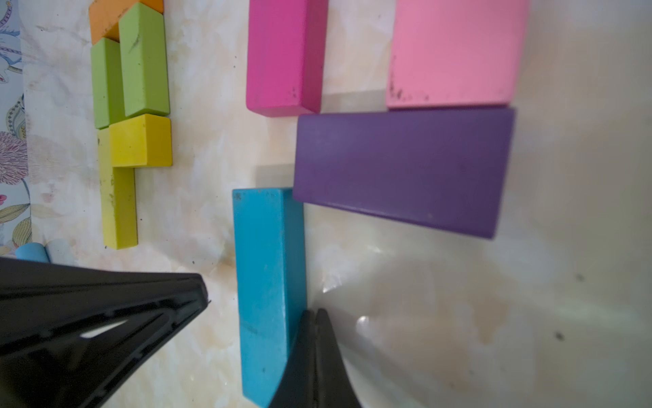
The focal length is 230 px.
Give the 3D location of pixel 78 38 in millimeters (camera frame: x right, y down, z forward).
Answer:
(-254, -156, 239)

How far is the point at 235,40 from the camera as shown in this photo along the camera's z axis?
0.12m

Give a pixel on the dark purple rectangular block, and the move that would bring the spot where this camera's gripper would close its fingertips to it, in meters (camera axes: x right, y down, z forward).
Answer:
(402,170), offset (0.023, -0.058, -0.030)

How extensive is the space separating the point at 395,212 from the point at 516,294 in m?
0.04

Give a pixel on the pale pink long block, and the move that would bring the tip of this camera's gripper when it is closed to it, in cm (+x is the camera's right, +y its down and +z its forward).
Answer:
[455, 53], offset (3.4, -8.5, -3.8)

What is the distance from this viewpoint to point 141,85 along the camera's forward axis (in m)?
0.14

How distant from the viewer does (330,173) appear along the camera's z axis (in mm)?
76

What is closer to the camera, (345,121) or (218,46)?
(345,121)

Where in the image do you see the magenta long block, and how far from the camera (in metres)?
(282, 53), 0.085 metres

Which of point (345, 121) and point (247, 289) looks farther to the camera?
point (247, 289)

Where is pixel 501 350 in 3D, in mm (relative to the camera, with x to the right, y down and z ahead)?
(54, 42, 67)

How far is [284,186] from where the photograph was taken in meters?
0.11

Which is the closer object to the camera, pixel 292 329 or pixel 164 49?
pixel 292 329

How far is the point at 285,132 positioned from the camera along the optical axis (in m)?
0.10

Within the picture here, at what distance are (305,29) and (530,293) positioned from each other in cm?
10.4

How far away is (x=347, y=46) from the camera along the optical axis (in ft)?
0.29

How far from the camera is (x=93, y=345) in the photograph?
100 millimetres

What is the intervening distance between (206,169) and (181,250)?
5.9cm

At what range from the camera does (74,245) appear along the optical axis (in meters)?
0.28

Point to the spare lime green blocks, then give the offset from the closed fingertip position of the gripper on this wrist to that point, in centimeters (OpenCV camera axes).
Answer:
[143,60], offset (-11.0, -13.0, 4.6)

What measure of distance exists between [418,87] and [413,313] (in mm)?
68
